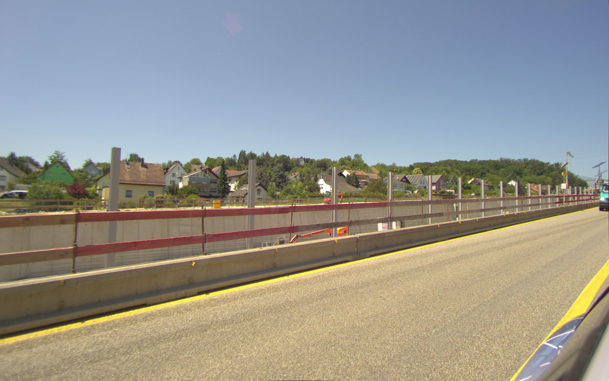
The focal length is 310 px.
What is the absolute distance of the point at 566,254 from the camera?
24.0 ft

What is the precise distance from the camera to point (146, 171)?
207 ft

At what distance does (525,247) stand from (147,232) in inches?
1181

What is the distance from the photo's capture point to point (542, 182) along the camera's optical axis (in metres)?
42.1

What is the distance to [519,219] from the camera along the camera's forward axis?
1449 centimetres

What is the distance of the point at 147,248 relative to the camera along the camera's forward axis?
97.4 ft

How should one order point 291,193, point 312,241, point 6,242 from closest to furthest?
point 6,242, point 312,241, point 291,193

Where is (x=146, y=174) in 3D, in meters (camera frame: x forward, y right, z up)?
(62.37, -30.50, 2.35)

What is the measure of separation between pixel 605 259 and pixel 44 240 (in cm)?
3264

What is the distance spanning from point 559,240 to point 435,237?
365cm

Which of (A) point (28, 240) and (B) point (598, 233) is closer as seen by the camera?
(B) point (598, 233)

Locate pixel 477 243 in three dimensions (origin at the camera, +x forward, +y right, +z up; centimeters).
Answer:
(895, 503, -153)

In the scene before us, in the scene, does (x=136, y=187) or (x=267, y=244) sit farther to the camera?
(x=136, y=187)

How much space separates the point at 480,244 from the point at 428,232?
1363 mm

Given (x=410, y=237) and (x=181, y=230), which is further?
(x=181, y=230)

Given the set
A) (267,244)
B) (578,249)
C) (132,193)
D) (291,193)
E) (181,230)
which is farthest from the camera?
(291,193)

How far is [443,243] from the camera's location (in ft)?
28.6

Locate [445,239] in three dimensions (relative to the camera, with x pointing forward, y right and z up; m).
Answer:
(9.49, 4.38, -1.53)

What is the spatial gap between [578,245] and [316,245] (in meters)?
31.9

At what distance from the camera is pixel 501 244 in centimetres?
858

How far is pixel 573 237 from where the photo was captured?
9906mm

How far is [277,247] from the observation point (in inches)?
1505

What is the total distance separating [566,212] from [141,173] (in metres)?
64.1
